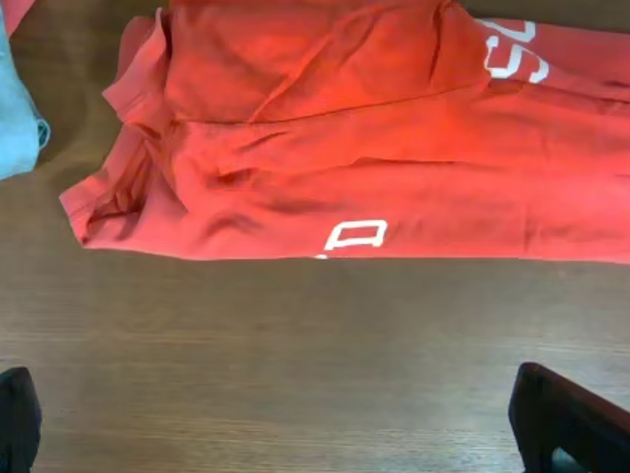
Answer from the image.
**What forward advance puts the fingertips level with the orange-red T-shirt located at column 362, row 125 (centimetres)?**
around 23 centimetres

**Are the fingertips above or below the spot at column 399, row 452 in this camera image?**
above

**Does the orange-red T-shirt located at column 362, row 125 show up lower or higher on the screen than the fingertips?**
higher

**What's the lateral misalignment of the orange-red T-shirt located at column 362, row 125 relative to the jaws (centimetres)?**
right by 5 centimetres

